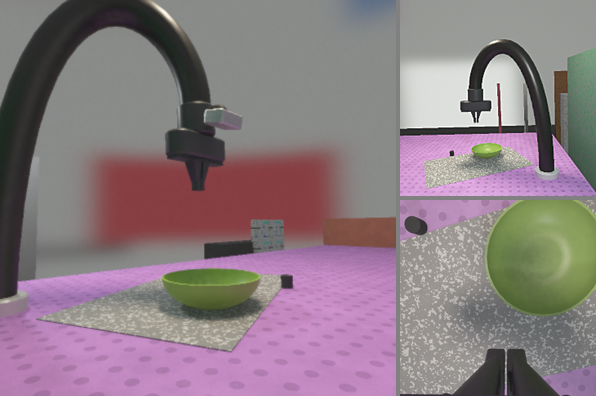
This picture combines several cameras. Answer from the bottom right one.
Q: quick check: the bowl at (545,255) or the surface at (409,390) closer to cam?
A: The bowl at (545,255), by the look of it.
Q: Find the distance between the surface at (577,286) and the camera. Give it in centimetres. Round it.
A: The surface at (577,286) sits about 26 centimetres away.
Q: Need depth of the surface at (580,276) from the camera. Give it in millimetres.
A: Depth: 261 millimetres.
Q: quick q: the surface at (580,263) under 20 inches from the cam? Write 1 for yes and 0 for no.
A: 1
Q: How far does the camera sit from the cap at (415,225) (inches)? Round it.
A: Close to 10 inches.
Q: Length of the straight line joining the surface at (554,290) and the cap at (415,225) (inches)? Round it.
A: The distance is about 8 inches.
